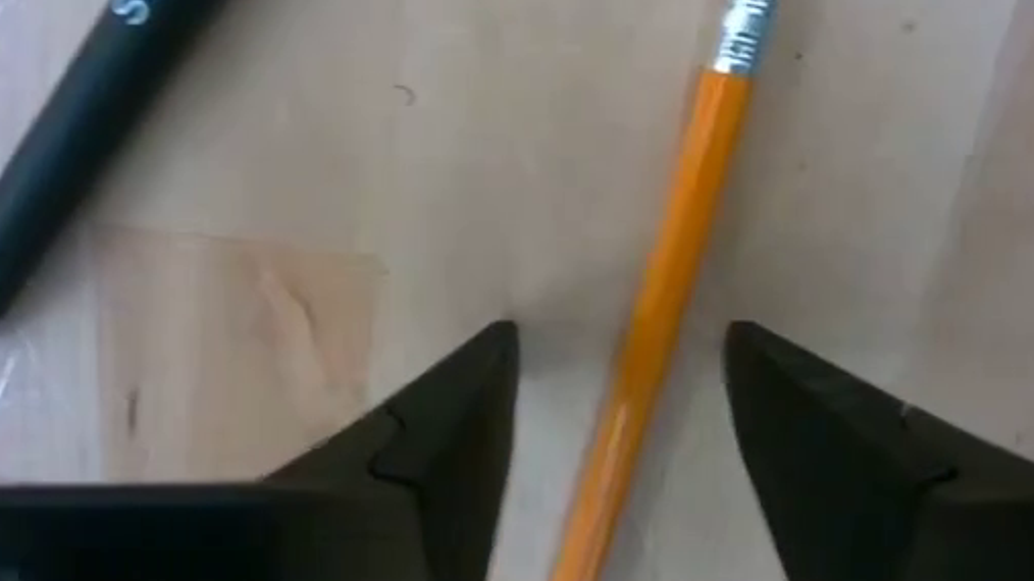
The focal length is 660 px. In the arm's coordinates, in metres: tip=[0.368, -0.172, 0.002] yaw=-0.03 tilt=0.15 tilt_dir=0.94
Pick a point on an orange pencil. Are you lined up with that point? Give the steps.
Orange pencil: at (669, 280)
Spot straight below the gripper: (623, 350)
Gap right in the image ≈ 0.006 m
Gap up in the image ≈ 0.014 m
Image right, in the arm's axes = (cos(yaw), sin(yaw)) = (cos(-0.03), sin(-0.03)) = (1.000, -0.030)
Image up, in the arm's axes = (-sin(yaw), cos(yaw)) = (0.030, 1.000)
Move = gap right × image right + gap up × image up = 0.006 × (1.000, -0.030) + 0.014 × (0.030, 1.000) = (0.006, 0.014) m
Target = tip + move = (0.368, -0.172) + (0.006, 0.014) = (0.374, -0.158) m
Distance to move = √(0.006² + 0.014²) = 0.015 m
Lined up (within 0.02 m)? 0.015 < 0.02, so yes
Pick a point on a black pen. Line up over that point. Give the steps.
Black pen: at (78, 86)
Spot straight below the gripper: (623, 350)
Gap right in the image ≈ -0.072 m
Gap up in the image ≈ 0.043 m
Image right, in the arm's axes = (cos(yaw), sin(yaw)) = (cos(-0.03), sin(-0.03)) = (1.000, -0.030)
Image up, in the arm's axes = (-sin(yaw), cos(yaw)) = (0.030, 1.000)
Move = gap right × image right + gap up × image up = -0.072 × (1.000, -0.030) + 0.043 × (0.030, 1.000) = (-0.071, 0.045) m
Target = tip + move = (0.368, -0.172) + (-0.071, 0.045) = (0.297, -0.127) m
Distance to move = √((-0.071)² + 0.045²) = 0.084 m
Lined up already (within 0.02 m)? 0.084 ≥ 0.02, so no
